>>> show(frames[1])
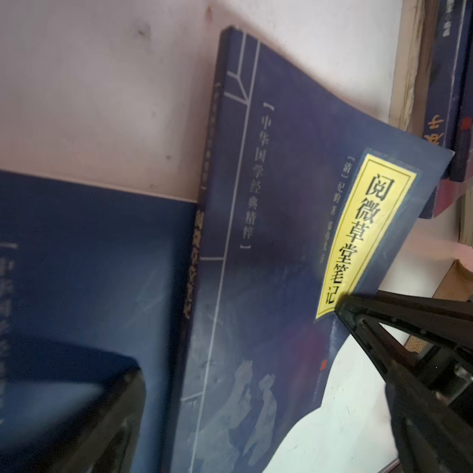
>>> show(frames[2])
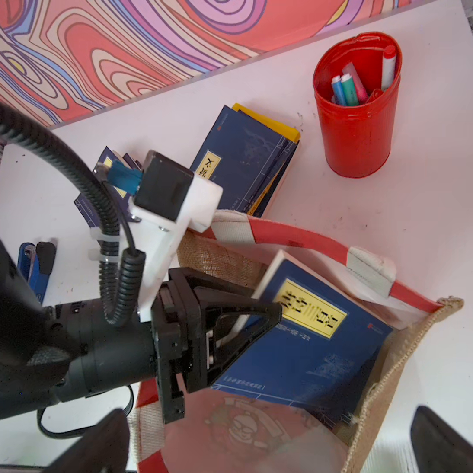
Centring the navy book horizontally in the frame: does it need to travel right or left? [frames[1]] left
